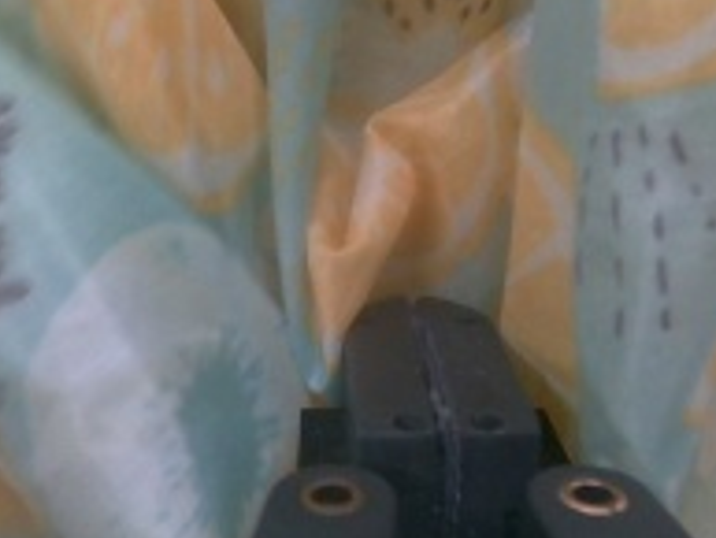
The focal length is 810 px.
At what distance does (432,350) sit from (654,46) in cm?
3.8

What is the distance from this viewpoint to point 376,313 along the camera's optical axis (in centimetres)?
9.8

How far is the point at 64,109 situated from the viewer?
0.107 m

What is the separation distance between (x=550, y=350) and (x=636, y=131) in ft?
0.081

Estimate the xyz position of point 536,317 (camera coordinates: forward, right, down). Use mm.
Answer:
(90, 20, 5)

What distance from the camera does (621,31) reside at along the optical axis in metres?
0.078

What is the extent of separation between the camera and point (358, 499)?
0.068m

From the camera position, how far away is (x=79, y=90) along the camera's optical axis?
0.357 ft

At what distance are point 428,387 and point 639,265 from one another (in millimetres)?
25

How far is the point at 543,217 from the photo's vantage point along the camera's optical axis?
0.088m

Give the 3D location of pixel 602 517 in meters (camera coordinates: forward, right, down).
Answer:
(0.066, 0.020, 0.021)

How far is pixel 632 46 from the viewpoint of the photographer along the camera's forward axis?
0.078 meters

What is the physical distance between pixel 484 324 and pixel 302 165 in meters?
0.030

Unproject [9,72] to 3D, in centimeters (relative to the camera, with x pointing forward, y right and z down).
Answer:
(10.4, -4.5, -2.5)

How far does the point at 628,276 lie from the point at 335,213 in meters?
0.038

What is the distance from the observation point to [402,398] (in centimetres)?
8.1

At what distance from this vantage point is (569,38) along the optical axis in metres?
0.083

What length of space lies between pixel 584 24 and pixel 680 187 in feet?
0.061

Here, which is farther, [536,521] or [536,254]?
[536,254]
